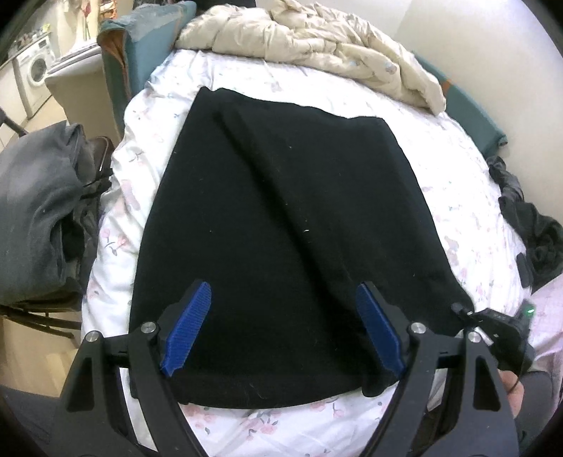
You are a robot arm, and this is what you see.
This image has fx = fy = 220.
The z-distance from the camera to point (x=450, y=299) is 263 mm.
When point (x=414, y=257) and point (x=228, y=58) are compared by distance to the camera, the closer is point (x=414, y=257).
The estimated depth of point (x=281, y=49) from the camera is 556 mm.
